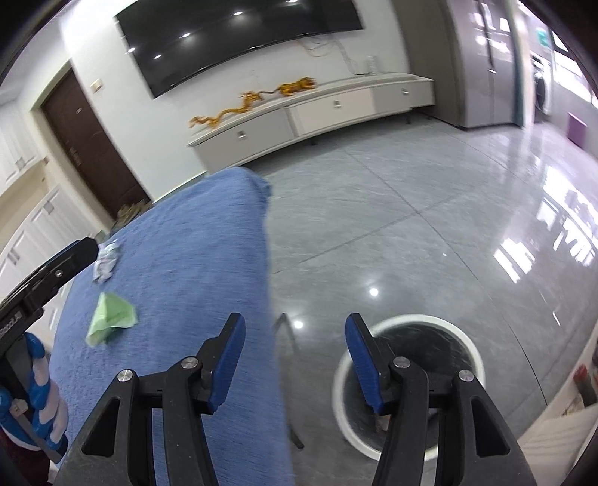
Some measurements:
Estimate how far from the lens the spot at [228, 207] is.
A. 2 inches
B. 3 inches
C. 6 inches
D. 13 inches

D.

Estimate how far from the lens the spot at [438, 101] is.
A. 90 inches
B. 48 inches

B.

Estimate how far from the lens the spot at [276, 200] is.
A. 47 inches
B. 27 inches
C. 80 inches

A.

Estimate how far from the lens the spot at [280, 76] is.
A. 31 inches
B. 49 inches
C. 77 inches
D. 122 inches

B.

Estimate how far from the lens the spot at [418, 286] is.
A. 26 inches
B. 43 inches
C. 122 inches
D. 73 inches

A.

